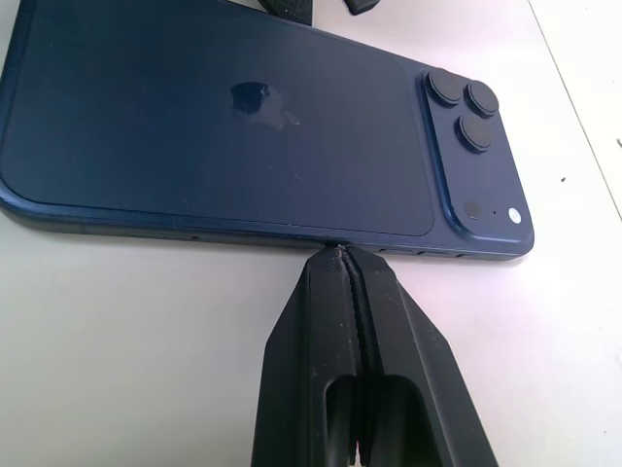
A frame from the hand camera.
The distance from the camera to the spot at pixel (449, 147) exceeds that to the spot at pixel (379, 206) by 0.03 meters.
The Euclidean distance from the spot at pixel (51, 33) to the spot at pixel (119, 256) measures 0.06 meters.
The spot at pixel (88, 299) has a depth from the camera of 0.09 meters.
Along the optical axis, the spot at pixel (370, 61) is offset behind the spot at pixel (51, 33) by 0.04 meters.
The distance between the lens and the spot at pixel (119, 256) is 0.09 meters.
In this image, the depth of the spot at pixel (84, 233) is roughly 0.08 meters.
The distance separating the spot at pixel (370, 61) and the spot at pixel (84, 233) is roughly 0.11 meters.
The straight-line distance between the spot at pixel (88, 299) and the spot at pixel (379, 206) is 0.08 meters.
